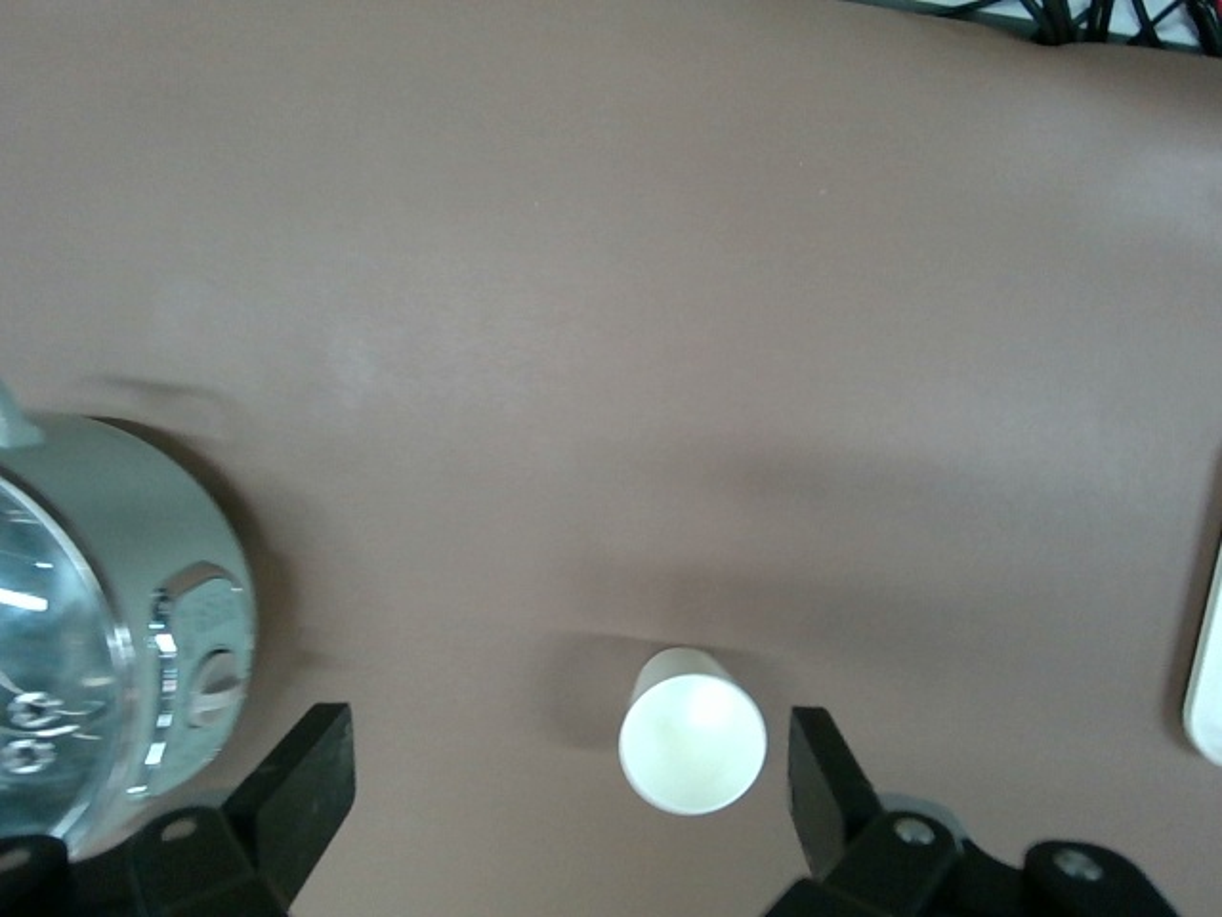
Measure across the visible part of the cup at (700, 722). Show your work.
Real size: about 7.8 cm
Endpoints: (634, 789), (738, 685)
Size in the image = sqrt((738 - 634)^2 + (789 - 685)^2) = 147 px
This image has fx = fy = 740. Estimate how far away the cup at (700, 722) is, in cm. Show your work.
Distance = focal length * real size / size in the image = 740 * 7.8 / 147 = 39.3 cm
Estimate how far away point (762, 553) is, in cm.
47.0
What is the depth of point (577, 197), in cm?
45.4
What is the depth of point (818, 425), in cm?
46.5
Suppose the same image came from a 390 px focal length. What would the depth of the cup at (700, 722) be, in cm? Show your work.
Distance = focal length * real size / size in the image = 390 * 7.8 / 147 = 20.7 cm
